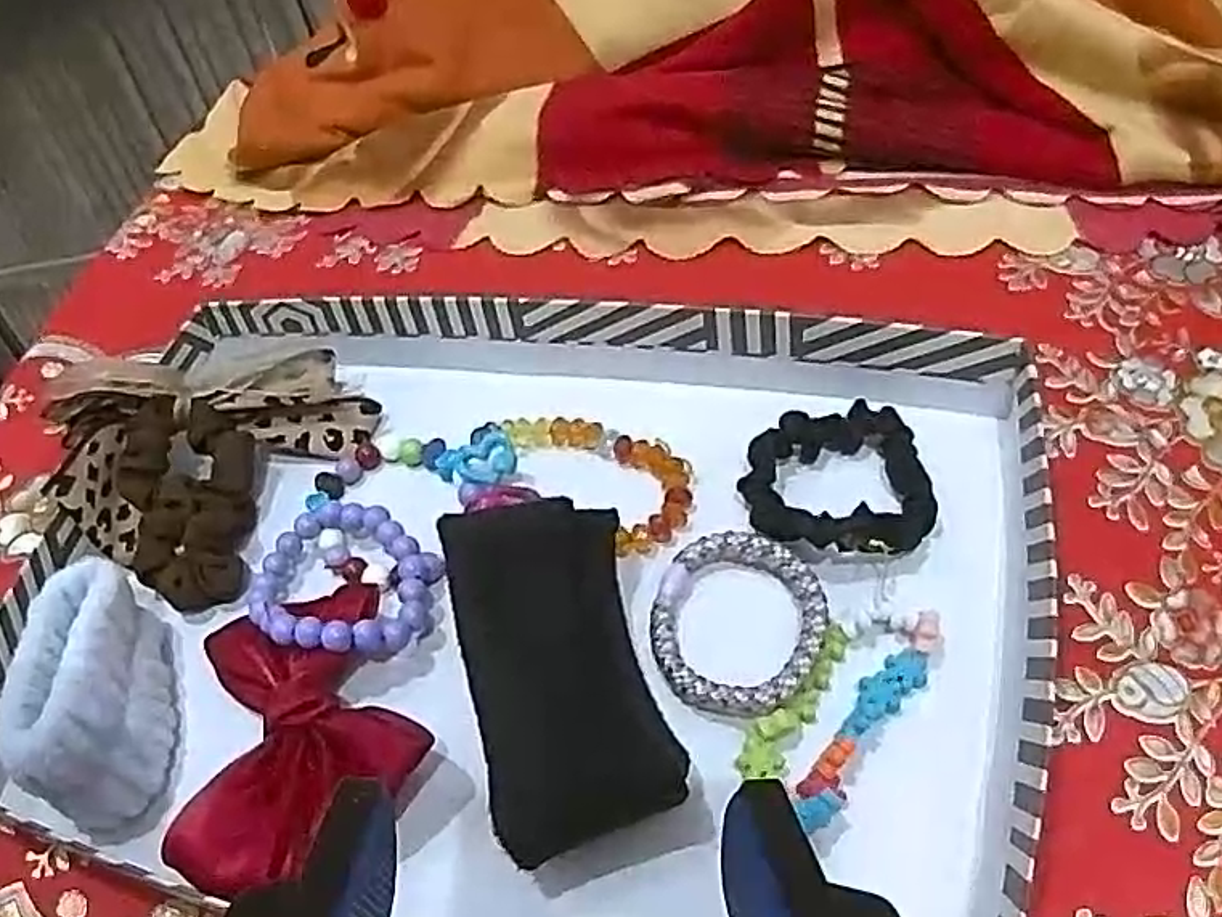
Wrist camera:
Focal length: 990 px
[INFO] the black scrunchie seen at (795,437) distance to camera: 31.5 centimetres
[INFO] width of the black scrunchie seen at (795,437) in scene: 5.9 centimetres
